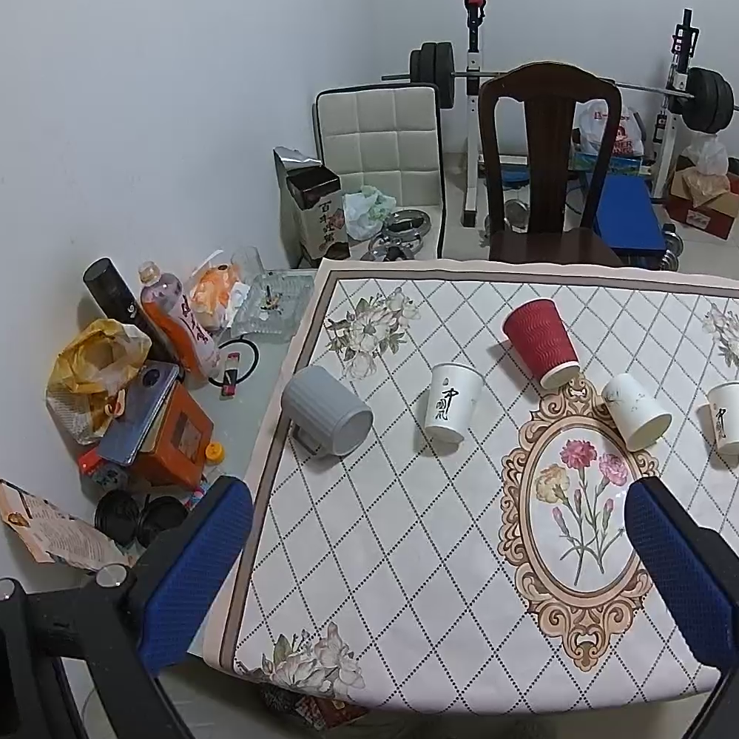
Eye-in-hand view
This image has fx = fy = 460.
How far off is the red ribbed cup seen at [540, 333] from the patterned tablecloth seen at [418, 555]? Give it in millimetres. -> 331mm
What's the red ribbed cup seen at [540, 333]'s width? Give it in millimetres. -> 75mm
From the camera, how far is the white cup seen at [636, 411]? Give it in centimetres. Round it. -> 53cm
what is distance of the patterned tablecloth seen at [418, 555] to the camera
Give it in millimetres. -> 495mm
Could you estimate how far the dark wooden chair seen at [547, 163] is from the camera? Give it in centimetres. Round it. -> 124cm
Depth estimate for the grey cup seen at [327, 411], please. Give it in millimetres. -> 545mm
